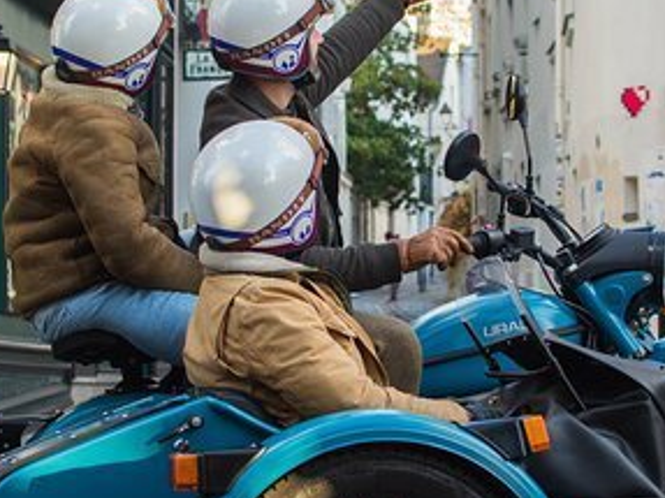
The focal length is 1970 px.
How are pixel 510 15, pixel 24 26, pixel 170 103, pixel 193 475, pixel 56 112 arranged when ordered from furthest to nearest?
1. pixel 510 15
2. pixel 170 103
3. pixel 24 26
4. pixel 56 112
5. pixel 193 475

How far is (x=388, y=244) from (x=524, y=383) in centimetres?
50

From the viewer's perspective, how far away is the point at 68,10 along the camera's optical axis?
4.80m

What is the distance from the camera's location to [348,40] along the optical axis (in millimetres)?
5605

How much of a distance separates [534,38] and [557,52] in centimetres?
485

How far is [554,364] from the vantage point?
4.50 metres

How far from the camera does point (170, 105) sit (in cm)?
2134

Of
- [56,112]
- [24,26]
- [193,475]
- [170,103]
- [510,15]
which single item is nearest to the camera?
[193,475]

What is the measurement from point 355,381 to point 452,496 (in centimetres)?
33

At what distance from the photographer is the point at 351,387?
4.05 m

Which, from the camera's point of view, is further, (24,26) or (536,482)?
(24,26)

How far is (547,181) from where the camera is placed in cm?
3308

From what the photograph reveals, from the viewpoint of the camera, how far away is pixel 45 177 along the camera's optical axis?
15.5 feet

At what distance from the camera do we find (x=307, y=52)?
479 centimetres

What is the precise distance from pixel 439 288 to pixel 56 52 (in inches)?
1686

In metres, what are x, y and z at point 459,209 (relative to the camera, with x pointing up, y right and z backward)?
(0.14, 0.46, -7.17)

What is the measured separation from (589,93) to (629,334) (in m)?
21.4

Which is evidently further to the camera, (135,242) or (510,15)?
(510,15)

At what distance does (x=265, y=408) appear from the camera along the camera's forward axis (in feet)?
13.8

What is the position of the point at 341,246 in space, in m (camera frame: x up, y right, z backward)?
(0.01, 0.02, -4.53)

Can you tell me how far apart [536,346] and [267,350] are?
811 mm

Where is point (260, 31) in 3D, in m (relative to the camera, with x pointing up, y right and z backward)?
(0.52, -0.17, -4.72)

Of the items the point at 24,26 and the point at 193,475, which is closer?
the point at 193,475
